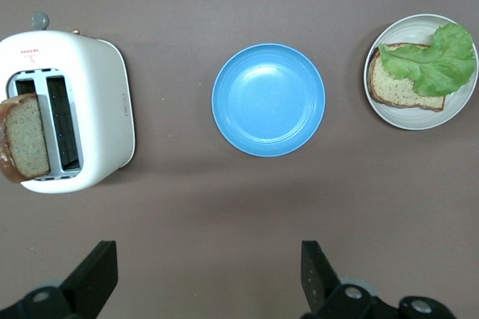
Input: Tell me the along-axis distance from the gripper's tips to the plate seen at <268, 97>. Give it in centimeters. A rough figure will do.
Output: Approximately 41 centimeters.
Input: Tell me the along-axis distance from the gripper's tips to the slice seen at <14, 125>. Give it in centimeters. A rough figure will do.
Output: Approximately 21 centimeters.
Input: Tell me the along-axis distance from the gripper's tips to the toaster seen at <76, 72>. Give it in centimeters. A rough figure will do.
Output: Approximately 26 centimeters.
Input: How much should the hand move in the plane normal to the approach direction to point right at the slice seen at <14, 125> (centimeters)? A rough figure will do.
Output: Left 25 centimeters / up 5 centimeters.
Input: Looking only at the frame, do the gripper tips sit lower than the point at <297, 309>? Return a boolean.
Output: False.
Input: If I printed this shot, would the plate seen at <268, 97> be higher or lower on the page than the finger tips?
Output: Higher.
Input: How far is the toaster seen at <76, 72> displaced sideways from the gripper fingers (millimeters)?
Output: Left 192 millimeters.
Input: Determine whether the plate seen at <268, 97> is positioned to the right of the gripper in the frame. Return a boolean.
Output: True
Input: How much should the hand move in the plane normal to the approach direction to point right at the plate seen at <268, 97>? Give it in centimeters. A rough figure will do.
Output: Right 8 centimeters / up 8 centimeters.
